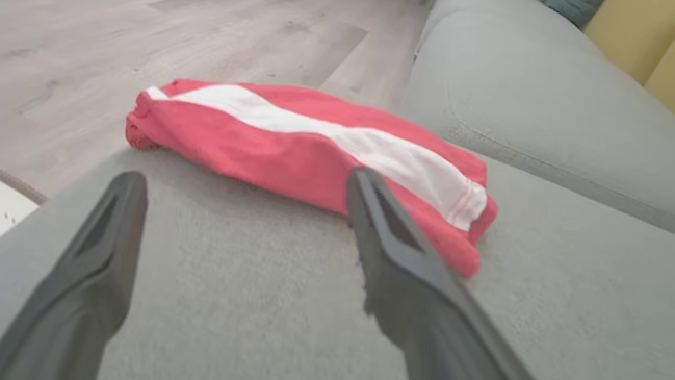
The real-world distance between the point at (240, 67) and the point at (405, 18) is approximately 1802 mm.
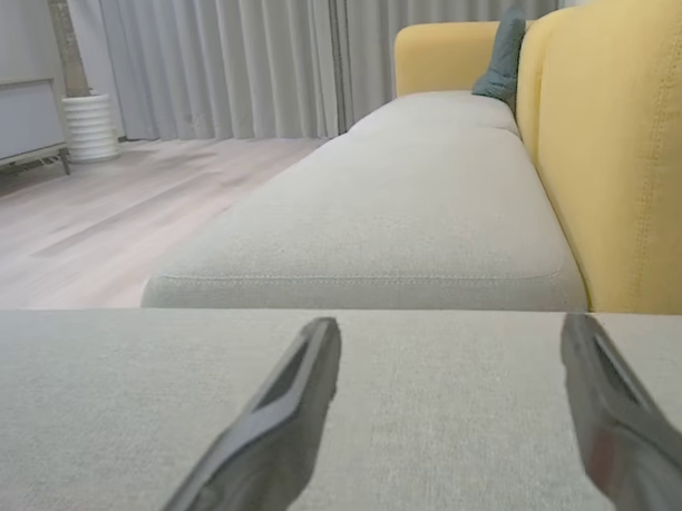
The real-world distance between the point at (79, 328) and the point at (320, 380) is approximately 469 mm.
